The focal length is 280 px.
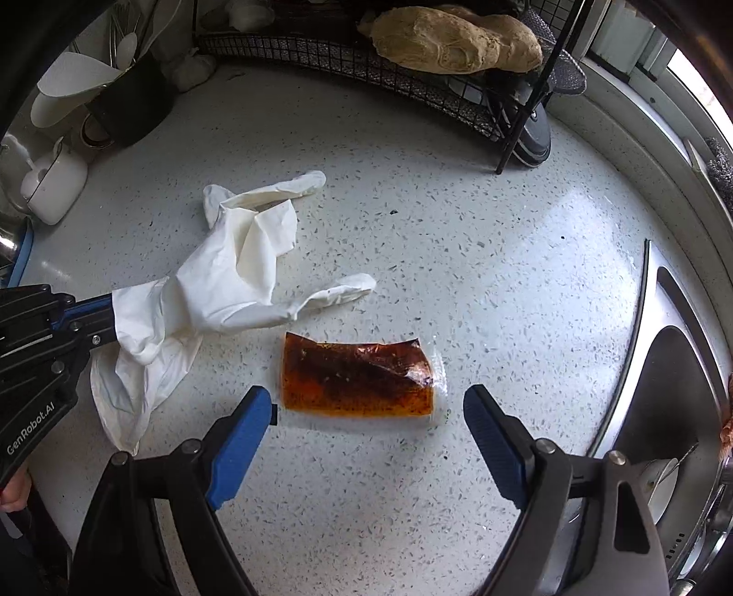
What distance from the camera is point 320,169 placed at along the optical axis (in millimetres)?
157

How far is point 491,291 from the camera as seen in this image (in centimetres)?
13.7

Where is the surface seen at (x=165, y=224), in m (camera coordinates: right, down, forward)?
(-0.140, -0.061, 0.150)

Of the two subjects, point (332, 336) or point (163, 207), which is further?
point (163, 207)

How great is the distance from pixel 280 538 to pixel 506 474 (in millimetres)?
117

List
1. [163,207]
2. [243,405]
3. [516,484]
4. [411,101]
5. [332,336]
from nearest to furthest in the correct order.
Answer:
[516,484]
[243,405]
[332,336]
[163,207]
[411,101]

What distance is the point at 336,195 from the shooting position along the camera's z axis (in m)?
0.151

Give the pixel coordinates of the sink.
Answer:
(678, 390)

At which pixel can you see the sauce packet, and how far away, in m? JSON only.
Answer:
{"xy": [358, 381], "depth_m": 0.120}

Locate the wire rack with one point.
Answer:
(412, 83)

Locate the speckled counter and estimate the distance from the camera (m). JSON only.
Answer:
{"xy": [458, 220], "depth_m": 0.147}

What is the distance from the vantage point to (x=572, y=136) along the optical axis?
17.6 centimetres

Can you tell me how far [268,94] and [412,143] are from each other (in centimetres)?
14.6

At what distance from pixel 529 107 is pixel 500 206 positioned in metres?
0.067

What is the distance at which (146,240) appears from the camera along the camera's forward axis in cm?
14.7

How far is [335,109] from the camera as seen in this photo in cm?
17.3

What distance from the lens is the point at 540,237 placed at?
146 mm

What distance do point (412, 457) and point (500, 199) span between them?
15.6cm

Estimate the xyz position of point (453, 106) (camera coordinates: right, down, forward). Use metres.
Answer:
(0.055, -0.133, 0.139)

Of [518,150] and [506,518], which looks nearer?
[506,518]

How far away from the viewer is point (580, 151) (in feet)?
0.562
